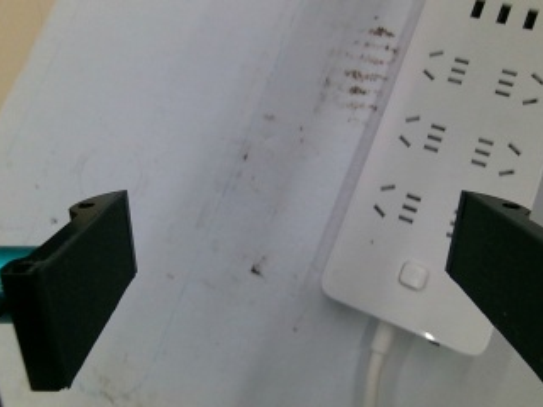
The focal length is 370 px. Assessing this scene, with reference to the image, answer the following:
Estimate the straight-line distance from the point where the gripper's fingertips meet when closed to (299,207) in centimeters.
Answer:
12.5

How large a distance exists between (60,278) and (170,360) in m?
0.185

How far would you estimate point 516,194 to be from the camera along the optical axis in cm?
19.4

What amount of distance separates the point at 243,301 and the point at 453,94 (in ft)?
0.567

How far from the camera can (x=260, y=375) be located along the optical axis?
8.74 inches

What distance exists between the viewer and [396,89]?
0.214m

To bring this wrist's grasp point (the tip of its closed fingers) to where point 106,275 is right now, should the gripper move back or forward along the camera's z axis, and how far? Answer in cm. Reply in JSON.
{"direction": "back", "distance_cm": 2.7}

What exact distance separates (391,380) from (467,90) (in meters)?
0.169

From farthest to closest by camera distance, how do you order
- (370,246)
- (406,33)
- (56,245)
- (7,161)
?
(7,161) → (406,33) → (370,246) → (56,245)

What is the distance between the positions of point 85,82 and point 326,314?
0.812 ft

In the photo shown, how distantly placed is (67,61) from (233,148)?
0.161m

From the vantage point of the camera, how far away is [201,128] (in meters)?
0.259

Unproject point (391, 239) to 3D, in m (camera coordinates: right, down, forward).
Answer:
(0.063, 0.019, 0.198)

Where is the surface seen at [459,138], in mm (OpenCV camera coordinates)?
(102, -36, 204)

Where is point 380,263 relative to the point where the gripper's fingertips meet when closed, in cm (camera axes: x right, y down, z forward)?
(5.2, 2.4, 8.3)

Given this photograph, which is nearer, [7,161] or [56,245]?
[56,245]

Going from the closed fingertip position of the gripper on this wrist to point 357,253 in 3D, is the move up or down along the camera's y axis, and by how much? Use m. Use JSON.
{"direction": "down", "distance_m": 0.019}

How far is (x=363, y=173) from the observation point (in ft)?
0.682

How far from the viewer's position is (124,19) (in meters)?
0.287

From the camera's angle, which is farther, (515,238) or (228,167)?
(228,167)

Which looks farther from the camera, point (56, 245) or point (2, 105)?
point (2, 105)

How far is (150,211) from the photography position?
0.253 meters

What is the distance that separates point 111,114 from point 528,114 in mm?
269

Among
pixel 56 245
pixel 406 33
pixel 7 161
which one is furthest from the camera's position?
pixel 7 161

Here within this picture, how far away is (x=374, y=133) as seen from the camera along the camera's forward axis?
240 mm

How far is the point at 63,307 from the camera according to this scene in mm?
70

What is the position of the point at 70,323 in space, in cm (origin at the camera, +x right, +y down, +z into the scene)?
(-4.0, 2.4, 7.2)
